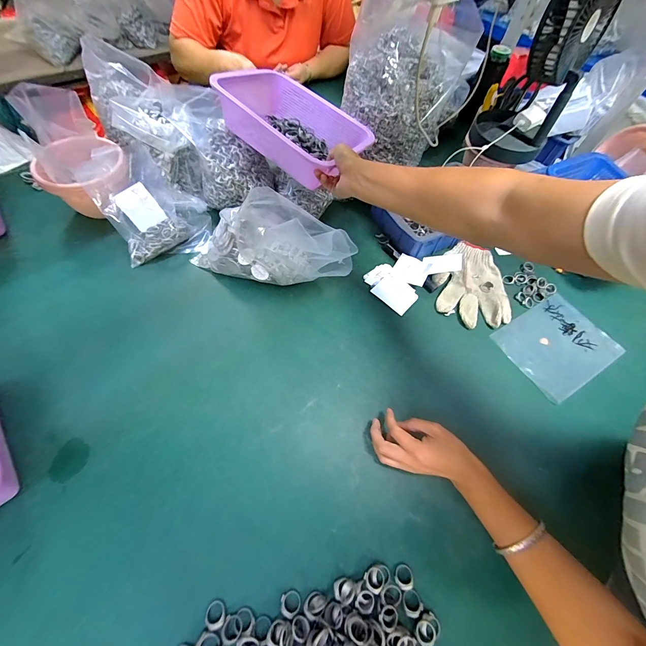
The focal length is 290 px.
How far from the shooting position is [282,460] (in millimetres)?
411

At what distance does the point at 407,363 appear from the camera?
0.490m

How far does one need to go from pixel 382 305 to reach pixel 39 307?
59.2cm

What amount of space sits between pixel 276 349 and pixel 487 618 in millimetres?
434

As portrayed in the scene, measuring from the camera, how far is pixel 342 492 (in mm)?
398

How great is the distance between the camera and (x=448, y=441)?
1.269 feet

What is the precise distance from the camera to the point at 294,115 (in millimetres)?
608

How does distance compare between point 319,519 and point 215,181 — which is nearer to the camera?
point 319,519

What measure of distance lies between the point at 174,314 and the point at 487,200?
0.503 meters

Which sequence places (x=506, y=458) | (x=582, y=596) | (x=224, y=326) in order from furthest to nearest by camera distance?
1. (x=224, y=326)
2. (x=506, y=458)
3. (x=582, y=596)

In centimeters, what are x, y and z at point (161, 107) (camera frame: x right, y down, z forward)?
(-33.3, -44.4, 60.0)

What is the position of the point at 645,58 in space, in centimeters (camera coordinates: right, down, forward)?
(70.4, -57.7, 63.5)

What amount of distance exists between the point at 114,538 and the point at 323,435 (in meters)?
0.288

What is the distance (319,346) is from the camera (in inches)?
19.74

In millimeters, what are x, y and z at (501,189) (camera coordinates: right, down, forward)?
(186, -140, 303)

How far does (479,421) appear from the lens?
45.1 centimetres

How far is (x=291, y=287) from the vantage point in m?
0.551

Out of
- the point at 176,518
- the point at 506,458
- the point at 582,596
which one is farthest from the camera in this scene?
the point at 506,458

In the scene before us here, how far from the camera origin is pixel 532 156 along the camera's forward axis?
0.649 metres

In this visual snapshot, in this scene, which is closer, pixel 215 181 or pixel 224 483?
pixel 224 483

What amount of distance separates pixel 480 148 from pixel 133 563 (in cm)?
94.1

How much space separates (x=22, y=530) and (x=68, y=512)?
0.046 metres

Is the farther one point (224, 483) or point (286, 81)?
point (286, 81)
